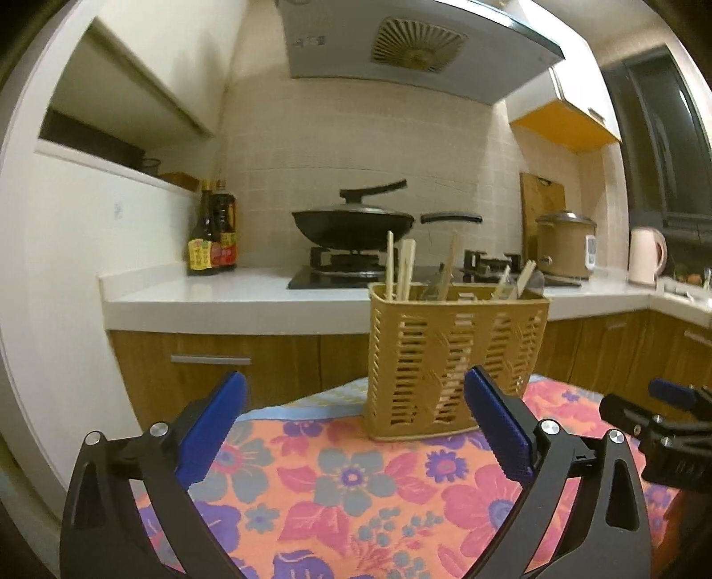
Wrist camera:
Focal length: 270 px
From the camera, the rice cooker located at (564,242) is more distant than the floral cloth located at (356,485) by 58.0 cm.
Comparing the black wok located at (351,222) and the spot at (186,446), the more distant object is the black wok located at (351,222).
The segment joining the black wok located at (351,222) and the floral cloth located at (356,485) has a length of 49.4 cm.
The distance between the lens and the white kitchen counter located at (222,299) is 37.3 cm.
